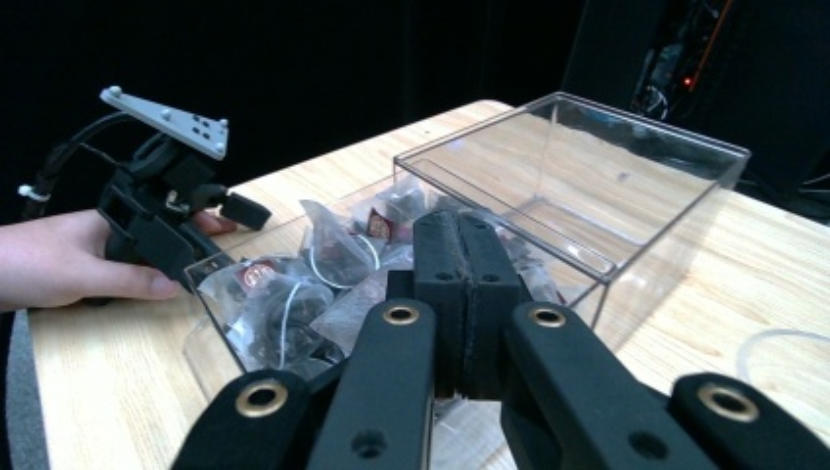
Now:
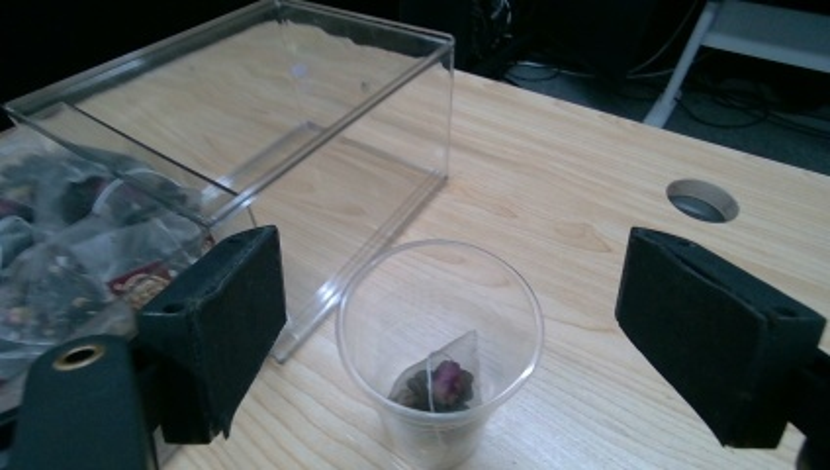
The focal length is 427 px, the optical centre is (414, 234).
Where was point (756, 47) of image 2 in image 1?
out of view
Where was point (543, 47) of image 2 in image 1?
hidden
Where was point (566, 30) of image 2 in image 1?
[726, 133]
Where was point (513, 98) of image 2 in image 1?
[739, 205]
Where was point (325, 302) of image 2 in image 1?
hidden
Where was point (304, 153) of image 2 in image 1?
[659, 237]
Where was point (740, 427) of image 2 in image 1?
on the gripper
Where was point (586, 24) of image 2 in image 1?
[752, 131]
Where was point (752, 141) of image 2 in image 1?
out of view
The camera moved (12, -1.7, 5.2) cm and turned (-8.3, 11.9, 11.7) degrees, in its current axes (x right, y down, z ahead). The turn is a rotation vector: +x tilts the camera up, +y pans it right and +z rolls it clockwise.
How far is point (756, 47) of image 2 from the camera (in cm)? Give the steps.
In image 1: out of view, so can't triangulate
Depth ≈ 131.7 cm
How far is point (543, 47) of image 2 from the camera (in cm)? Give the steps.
In image 1: hidden, so can't triangulate
Depth ≈ 186.9 cm
